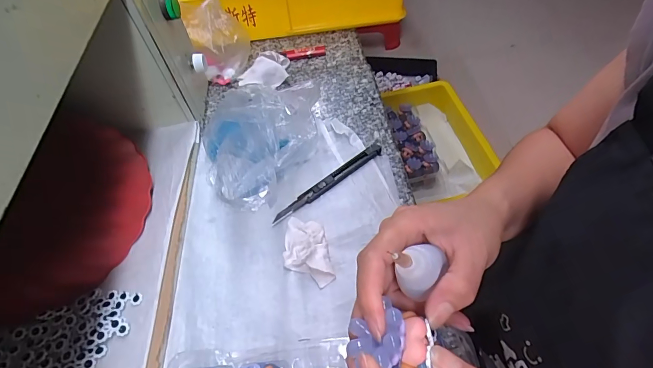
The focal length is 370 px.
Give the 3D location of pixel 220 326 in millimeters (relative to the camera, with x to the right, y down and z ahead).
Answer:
(-105, 141, 366)

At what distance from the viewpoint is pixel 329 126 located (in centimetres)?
52.7

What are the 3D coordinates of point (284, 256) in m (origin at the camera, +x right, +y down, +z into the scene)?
(-0.045, 0.077, 0.397)

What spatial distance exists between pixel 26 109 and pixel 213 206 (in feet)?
0.784

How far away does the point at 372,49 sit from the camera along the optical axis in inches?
86.68

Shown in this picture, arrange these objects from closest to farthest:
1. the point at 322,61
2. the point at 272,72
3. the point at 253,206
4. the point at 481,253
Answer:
the point at 481,253
the point at 253,206
the point at 272,72
the point at 322,61

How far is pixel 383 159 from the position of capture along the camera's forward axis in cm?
48.7

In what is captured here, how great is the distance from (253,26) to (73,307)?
1.729 ft

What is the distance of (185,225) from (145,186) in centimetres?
6.9

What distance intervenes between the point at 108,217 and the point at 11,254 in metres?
0.083

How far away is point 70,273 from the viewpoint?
1.203 ft

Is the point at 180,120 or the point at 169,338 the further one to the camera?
the point at 180,120

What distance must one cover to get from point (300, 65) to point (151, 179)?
32.2 cm

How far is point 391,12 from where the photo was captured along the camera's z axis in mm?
707

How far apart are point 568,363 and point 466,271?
109mm

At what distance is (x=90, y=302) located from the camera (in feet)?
1.238

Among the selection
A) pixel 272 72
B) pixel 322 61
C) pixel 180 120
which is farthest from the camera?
pixel 322 61

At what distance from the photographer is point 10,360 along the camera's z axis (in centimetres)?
35.4

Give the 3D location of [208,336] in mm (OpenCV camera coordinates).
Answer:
(-115, 149, 363)

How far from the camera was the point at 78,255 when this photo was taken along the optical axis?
14.50 inches

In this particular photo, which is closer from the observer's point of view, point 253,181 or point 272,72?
point 253,181

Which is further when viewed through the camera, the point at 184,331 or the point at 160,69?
the point at 160,69

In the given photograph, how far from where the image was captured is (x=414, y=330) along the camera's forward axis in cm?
18.8
